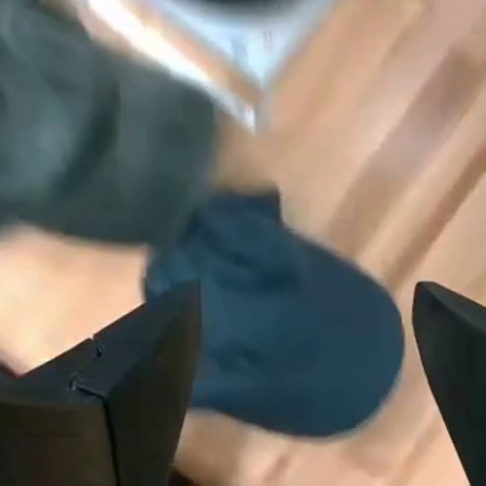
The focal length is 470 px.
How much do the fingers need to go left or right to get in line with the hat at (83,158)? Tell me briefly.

From here, 6.0 inches to the left.

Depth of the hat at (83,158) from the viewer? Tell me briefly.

About 14.2 inches from the camera.

